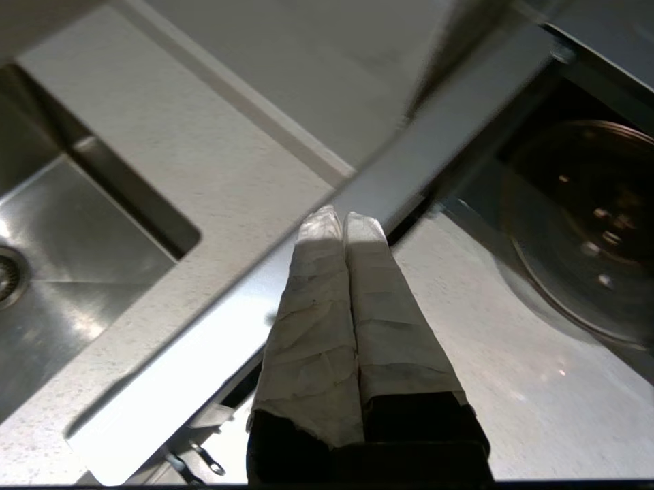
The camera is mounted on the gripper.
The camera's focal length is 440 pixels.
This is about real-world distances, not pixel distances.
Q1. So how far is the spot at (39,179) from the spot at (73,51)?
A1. 26.7 cm.

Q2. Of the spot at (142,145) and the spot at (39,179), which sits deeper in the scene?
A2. The spot at (39,179).

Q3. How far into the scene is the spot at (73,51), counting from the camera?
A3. 60.2 cm.

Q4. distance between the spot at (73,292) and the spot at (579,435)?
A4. 73.2 cm.

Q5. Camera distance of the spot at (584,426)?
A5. 50.1 cm.

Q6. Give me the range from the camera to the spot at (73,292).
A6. 70.0 cm.

